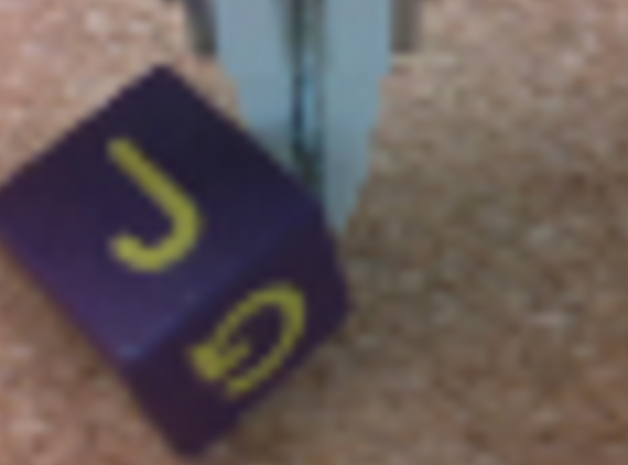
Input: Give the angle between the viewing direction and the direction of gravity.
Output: Approx. 35 deg.
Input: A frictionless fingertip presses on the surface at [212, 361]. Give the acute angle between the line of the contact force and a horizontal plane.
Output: Approx. 0 deg.
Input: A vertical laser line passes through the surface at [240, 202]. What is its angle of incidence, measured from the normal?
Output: Approx. 8 deg.
